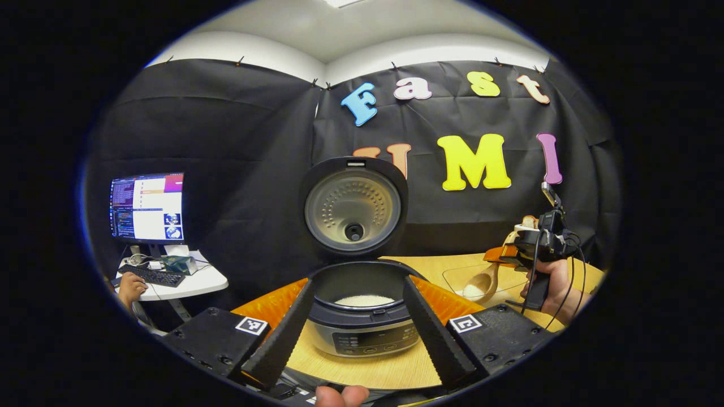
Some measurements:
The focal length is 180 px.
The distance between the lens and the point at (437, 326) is 65 mm.
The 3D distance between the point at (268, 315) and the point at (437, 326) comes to 93 mm.
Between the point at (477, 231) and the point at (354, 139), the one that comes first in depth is the point at (477, 231).
